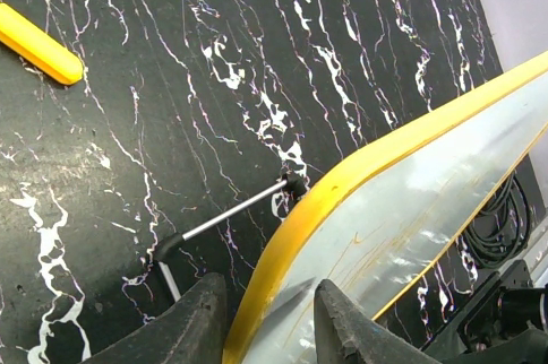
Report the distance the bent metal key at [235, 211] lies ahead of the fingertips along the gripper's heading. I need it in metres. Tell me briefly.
I'd say 0.175 meters.
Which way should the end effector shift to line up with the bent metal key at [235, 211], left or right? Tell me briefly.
The answer is left.
